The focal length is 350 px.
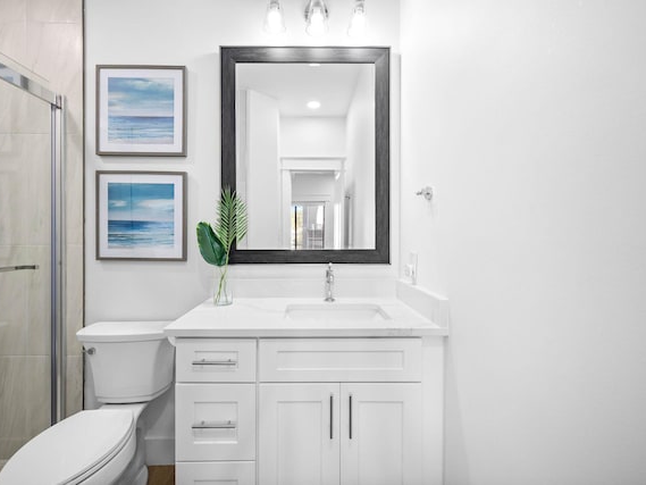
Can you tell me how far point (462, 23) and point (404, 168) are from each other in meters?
0.74

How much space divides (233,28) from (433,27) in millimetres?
1038

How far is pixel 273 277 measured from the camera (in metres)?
1.88

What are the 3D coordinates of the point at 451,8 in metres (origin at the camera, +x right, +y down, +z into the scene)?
(0.45, -0.83, 1.27)

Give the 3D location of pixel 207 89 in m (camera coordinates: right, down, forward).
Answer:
(-0.61, -0.81, 1.84)

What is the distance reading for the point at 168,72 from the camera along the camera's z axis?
180cm

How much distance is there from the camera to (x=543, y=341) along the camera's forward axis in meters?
0.80

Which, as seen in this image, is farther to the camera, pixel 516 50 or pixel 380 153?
pixel 380 153

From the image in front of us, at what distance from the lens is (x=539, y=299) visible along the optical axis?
82 cm

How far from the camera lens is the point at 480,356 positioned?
1.07 metres

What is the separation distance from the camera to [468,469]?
1132mm

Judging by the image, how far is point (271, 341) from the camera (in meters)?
1.30

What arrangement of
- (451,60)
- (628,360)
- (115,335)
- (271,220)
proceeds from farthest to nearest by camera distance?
1. (271,220)
2. (115,335)
3. (451,60)
4. (628,360)

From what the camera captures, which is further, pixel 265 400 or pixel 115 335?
pixel 115 335

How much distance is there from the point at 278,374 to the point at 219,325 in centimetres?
29

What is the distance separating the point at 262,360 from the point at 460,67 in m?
1.23

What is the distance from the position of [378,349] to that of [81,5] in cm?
223

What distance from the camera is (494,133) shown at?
1002 mm

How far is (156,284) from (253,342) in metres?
0.83

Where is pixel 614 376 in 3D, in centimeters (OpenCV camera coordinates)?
(51, 23, 63)

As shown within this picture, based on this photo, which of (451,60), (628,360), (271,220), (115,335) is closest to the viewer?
(628,360)

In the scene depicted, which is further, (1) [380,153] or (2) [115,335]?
(1) [380,153]

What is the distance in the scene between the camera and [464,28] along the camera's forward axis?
1165 millimetres
